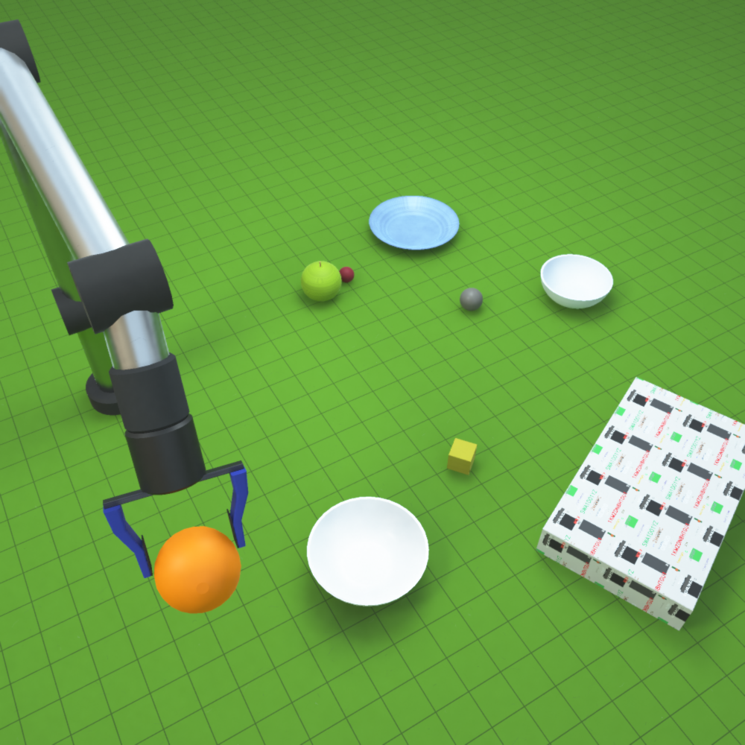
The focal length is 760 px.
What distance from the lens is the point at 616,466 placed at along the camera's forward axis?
3.376 feet

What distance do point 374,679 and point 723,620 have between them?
1.438 feet

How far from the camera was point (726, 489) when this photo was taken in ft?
3.295

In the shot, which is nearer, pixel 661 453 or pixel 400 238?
pixel 661 453

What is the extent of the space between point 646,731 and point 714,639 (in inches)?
6.02

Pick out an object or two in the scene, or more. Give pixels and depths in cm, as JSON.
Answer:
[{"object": "box", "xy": [652, 502], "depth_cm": 99.0}, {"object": "ball", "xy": [346, 274], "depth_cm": 134.9}]

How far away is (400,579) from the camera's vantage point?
0.964m

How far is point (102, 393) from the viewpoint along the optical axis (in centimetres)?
114.0

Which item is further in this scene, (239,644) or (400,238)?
(400,238)

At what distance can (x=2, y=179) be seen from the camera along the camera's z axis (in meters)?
1.590

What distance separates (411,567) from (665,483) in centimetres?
35.8

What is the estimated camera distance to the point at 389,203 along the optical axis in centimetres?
150.2

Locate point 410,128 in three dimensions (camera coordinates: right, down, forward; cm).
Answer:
(8.6, -55.9, 174.0)

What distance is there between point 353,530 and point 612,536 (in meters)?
0.333

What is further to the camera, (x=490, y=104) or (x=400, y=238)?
(x=490, y=104)

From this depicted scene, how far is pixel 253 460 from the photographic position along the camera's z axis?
110.0cm

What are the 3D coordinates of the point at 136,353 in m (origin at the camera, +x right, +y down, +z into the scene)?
(-0.207, -0.017, 0.667)

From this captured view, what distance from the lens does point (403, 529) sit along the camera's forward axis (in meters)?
1.001
